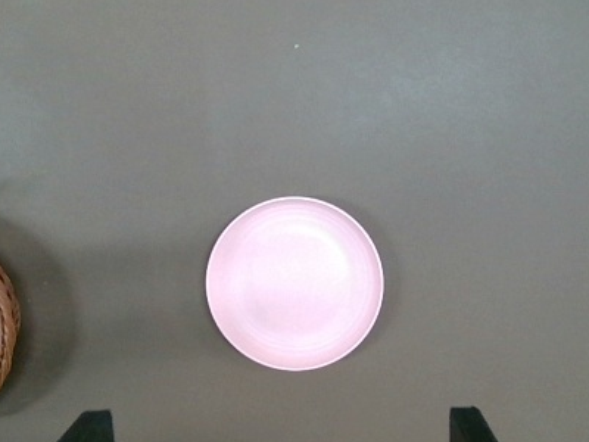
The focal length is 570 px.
(1) distance camera the pink plate at (295, 283)
Give it in centimetres. Return JSON.
Solution: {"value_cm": 65.4}
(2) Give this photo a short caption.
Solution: Pink plate on a grey surface
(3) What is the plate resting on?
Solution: A plain grey surface
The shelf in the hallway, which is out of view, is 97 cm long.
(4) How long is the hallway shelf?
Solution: The hallway shelf is 97 cm long.
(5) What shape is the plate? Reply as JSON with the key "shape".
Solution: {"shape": "round"}
